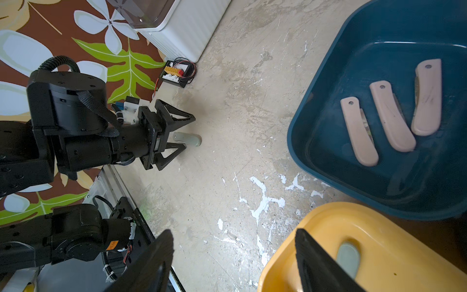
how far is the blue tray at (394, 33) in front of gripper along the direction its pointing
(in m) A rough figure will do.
around 0.22 metres
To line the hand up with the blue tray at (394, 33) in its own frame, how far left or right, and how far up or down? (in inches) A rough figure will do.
9 inches right; 5 inches up
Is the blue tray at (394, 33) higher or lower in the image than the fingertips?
higher
